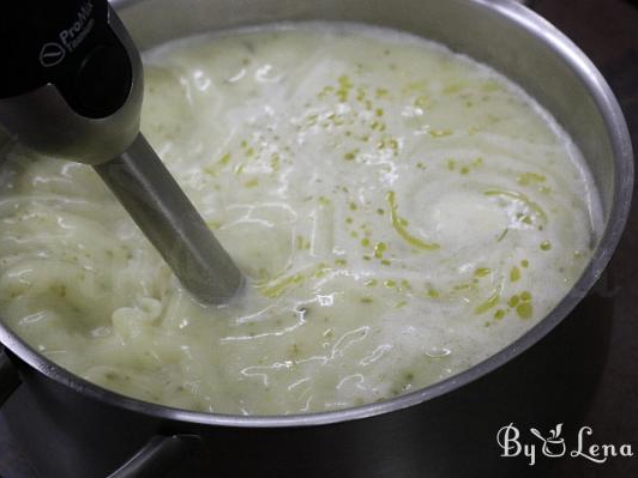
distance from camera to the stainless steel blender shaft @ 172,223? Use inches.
roughly 25.0 inches
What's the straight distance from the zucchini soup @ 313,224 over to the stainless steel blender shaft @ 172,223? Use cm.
roughly 9.0 centimetres
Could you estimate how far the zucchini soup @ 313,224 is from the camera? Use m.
roughly 0.702 metres
